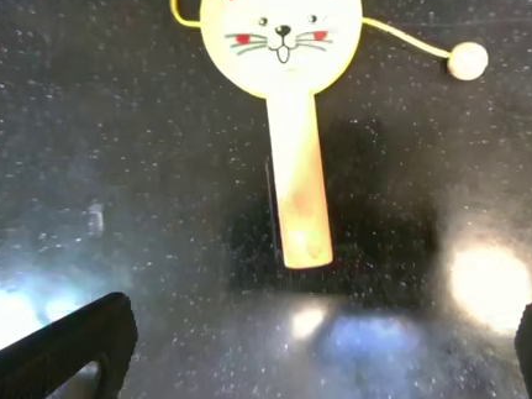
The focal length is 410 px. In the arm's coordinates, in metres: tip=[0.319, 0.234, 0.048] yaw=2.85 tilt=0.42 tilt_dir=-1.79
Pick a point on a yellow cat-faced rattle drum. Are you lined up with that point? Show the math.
Yellow cat-faced rattle drum: pixel (283, 17)
Spot straight below the gripper: (332, 262)
Offset right in the image ~ -0.018 m
Offset up in the image ~ 0.079 m
Image right, in the arm's axes = (cos(yaw), sin(yaw)) = (cos(2.85), sin(2.85)) = (-0.958, 0.287)
Image up, in the arm's axes = (-sin(yaw), cos(yaw)) = (-0.287, -0.958)
Move = offset right * image right + offset up * image up = -0.018 * (-0.958, 0.287) + 0.079 * (-0.287, -0.958) = (-0.005, -0.081) m
Target = tip + move = (0.319, 0.234) + (-0.005, -0.081) = (0.314, 0.153) m
Distance to move = sqrt((-0.005)**2 + (-0.081)**2) = 0.081 m
Lined up (within 0.02 m)? 0.081 >= 0.02, so no
